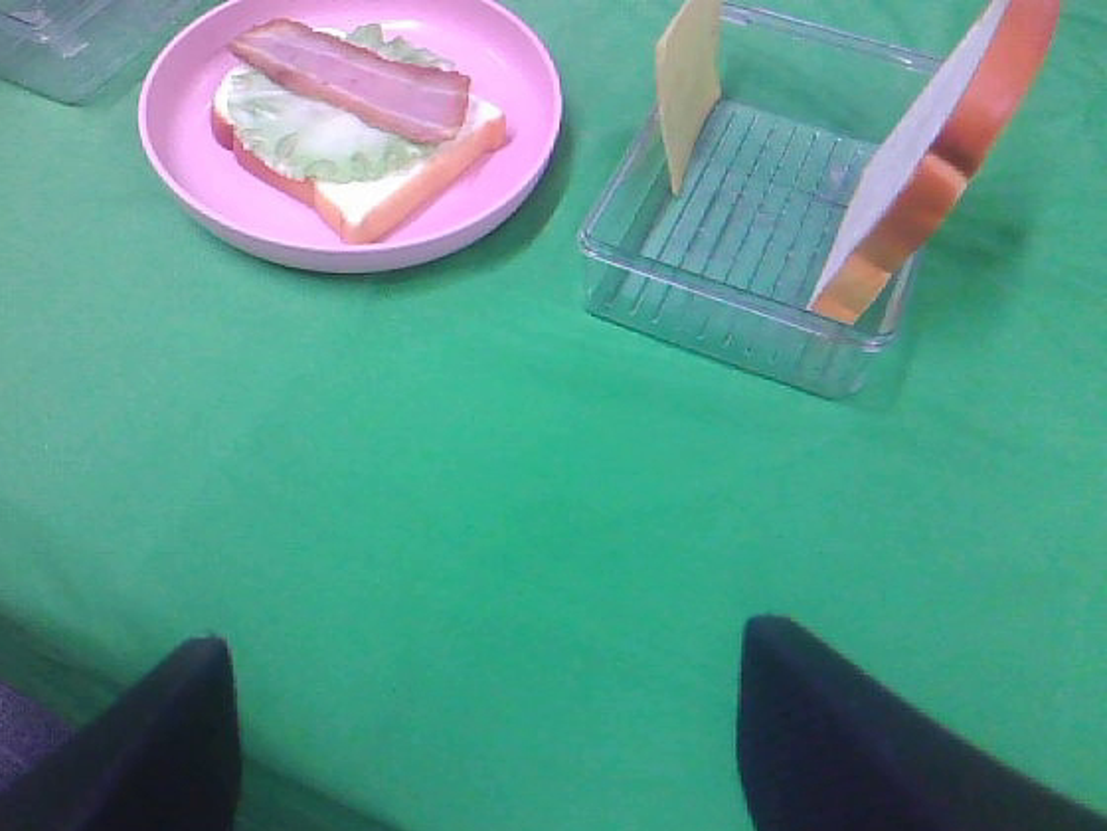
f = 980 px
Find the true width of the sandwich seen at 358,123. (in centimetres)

13.6 centimetres

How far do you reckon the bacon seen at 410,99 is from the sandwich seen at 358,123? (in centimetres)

2.8 centimetres

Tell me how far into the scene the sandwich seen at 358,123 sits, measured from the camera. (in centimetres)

48.0 centimetres

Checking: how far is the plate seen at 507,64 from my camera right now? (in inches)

20.7 inches

